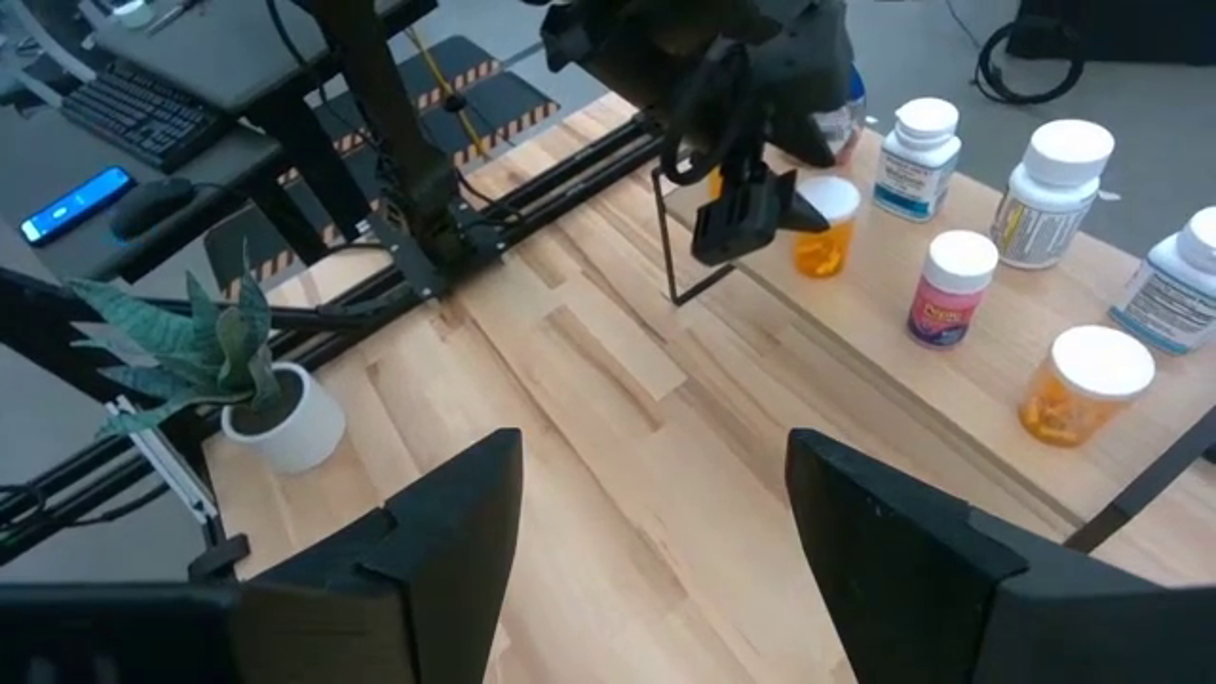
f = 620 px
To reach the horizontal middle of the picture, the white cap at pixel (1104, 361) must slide left.
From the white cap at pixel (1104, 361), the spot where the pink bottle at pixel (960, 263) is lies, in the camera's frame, 2 inches to the left, 2 inches up and 2 inches forward.
